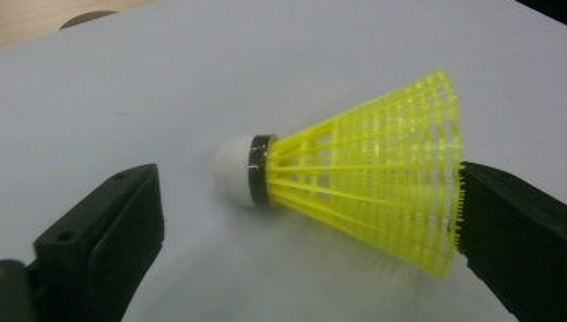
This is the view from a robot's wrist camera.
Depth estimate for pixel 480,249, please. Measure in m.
roughly 0.085 m

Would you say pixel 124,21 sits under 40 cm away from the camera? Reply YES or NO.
YES

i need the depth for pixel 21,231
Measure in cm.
roughly 12.4 cm

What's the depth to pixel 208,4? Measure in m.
roughly 0.221 m

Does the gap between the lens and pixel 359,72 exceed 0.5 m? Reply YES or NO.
NO

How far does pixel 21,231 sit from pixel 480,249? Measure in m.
roughly 0.147 m

